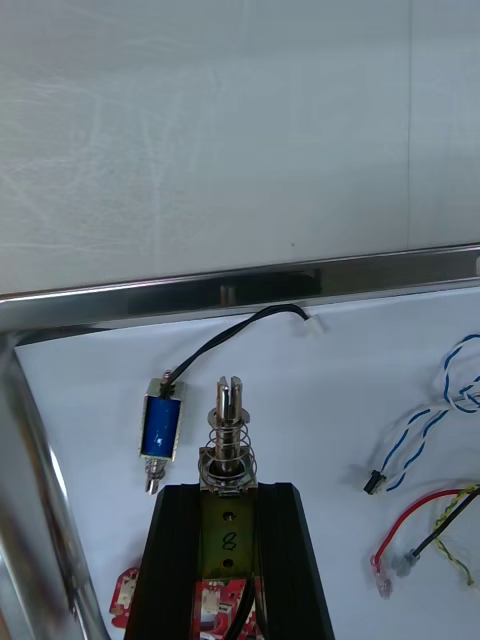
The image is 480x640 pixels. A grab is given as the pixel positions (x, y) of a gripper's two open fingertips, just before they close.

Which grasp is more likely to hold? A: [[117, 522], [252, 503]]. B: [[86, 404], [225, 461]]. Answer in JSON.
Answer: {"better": "B", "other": "misses"}

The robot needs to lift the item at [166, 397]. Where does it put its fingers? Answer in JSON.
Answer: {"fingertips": [[119, 383], [212, 408]]}

